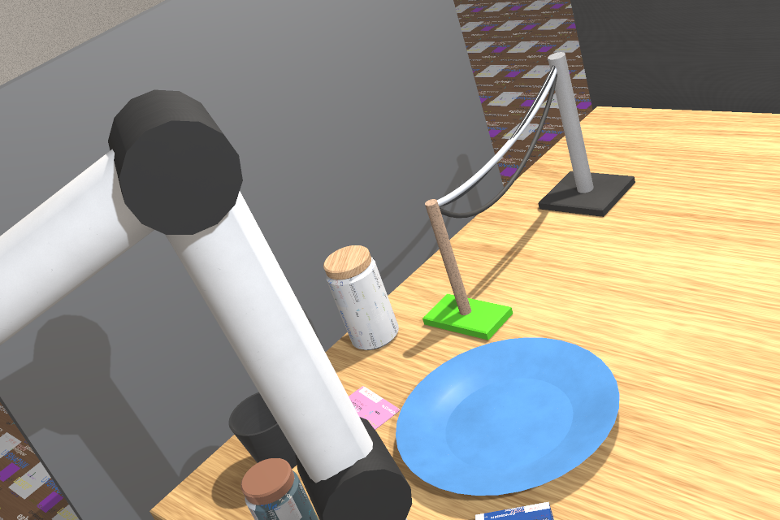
Query: Report the depth value at the jar at pixel (361, 297).
Result: Roughly 1.3 meters from the viewpoint.
Query: If I'm looking through this camera, how far away is the plate at pixel (507, 416)?
Result: The camera is 1.1 meters from the plate at pixel (507, 416).
Query: Depth reading at the card at pixel (372, 407)?
Result: It's about 1.2 meters away.
Query: How distant is the point at (133, 327) from the jar at pixel (361, 297)?
Result: Roughly 0.4 meters.
Query: Using depth, how far is the plate at pixel (507, 416) from the card at pixel (372, 407)?
Result: Close to 0.2 meters.
Query: What's the distance from my viewpoint to the point at (504, 364)?
Result: Roughly 1.2 meters from the viewpoint.
Query: How far does the camera sit from the point at (71, 373)?
Result: Its depth is about 1.4 meters.
